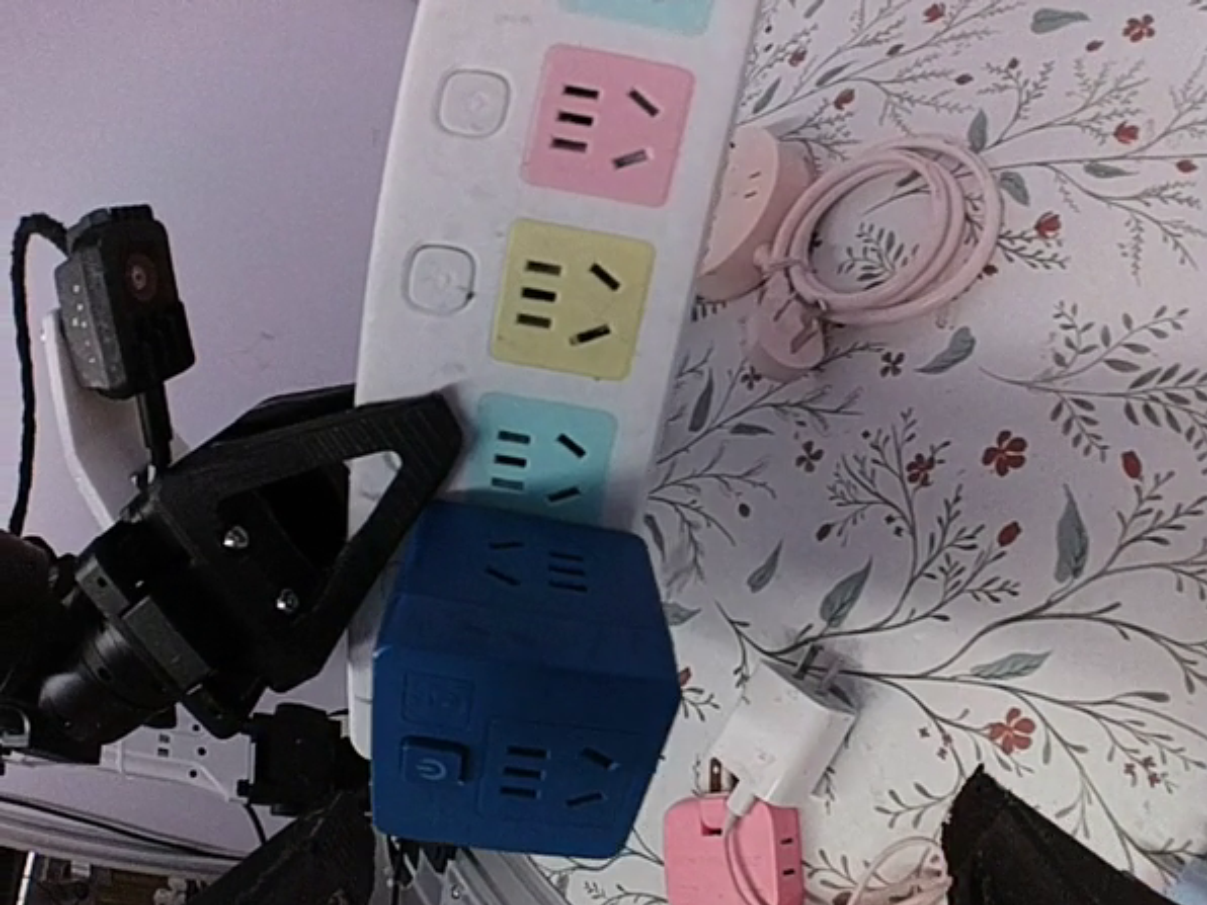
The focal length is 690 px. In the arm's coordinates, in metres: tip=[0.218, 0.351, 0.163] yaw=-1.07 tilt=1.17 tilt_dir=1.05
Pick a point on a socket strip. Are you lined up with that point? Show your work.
Socket strip: pixel (604, 86)
Spot straight below the gripper: (1038, 779)
Gap right in the image ≈ 0.014 m (measured in the arm's xy plane; from this camera angle, the point appears left of the landing spot)
Gap up in the image ≈ 0.144 m
Image right, in the arm's axes = (cos(yaw), sin(yaw)) = (cos(-1.07), sin(-1.07)) = (0.480, -0.877)
Image up, in the arm's axes = (-sin(yaw), cos(yaw)) = (0.877, 0.480)
Move = gap right * image right + gap up * image up = 0.014 * (0.480, -0.877) + 0.144 * (0.877, 0.480) = (0.133, 0.057) m
Goal = tip + move = (0.218, 0.351) + (0.133, 0.057) = (0.351, 0.408) m
Distance to move = sqrt(0.133^2 + 0.057^2) = 0.145 m
Lined up (within 0.02 m)? 0.145 >= 0.02, so no
